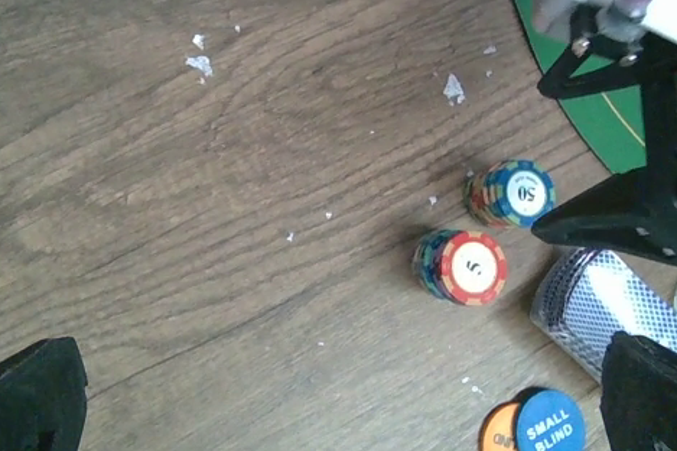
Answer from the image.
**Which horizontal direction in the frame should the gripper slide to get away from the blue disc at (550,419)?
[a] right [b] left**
b

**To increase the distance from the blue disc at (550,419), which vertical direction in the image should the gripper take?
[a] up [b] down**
a

